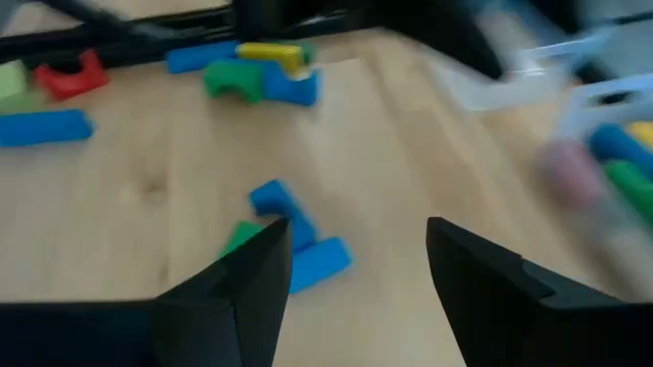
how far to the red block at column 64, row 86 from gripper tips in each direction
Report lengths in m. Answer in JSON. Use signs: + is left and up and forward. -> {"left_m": 0.311, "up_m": 0.028, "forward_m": 0.294}
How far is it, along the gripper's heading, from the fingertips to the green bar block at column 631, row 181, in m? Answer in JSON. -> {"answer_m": 0.147}
